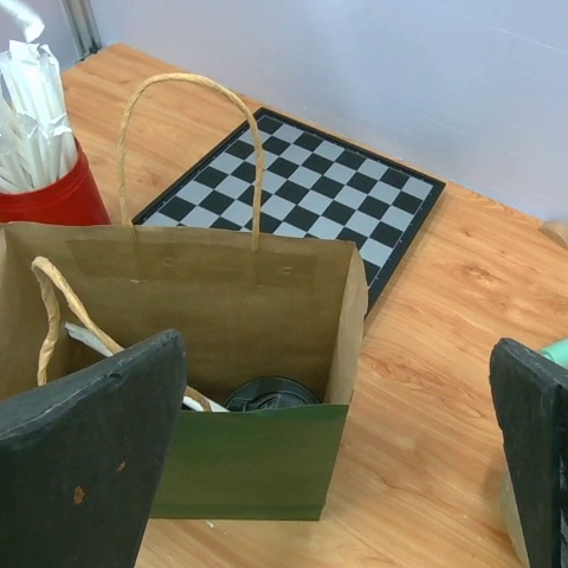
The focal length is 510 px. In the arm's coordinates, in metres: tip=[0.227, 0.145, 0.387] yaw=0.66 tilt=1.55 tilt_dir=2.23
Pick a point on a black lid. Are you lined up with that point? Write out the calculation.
Black lid: pixel (269, 393)
Going straight down, the gripper lands at: (299, 566)
Error right in the picture: about -0.035 m
Error up in the picture: about 0.103 m
Picture right, in the arm's axes = (cos(yaw), sin(yaw)) = (cos(0.66), sin(0.66)) = (0.790, 0.613)
Picture up, in the arm's axes = (-sin(yaw), cos(yaw)) = (-0.613, 0.790)
Move = error right * picture right + error up * picture up = -0.035 * (0.790, 0.613) + 0.103 * (-0.613, 0.790) = (-0.091, 0.060) m
Goal = tip + move = (0.227, 0.145) + (-0.091, 0.060) = (0.136, 0.205) m
Length of the move = sqrt((-0.091)^2 + 0.060^2) = 0.109 m
Lined up (within 0.02 m)? 0.109 >= 0.02, so no
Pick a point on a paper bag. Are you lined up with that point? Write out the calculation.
Paper bag: pixel (259, 295)
Going straight down, the gripper lands at: (299, 566)
Error right in the picture: about -0.044 m
Error up in the picture: about 0.137 m
Picture right, in the arm's axes = (cos(yaw), sin(yaw)) = (cos(0.66), sin(0.66)) = (0.790, 0.613)
Picture up, in the arm's axes = (-sin(yaw), cos(yaw)) = (-0.613, 0.790)
Move = error right * picture right + error up * picture up = -0.044 * (0.790, 0.613) + 0.137 * (-0.613, 0.790) = (-0.119, 0.081) m
Goal = tip + move = (0.227, 0.145) + (-0.119, 0.081) = (0.108, 0.226) m
Length of the move = sqrt((-0.119)^2 + 0.081^2) = 0.144 m
Lined up (within 0.02 m)? 0.144 >= 0.02, so no
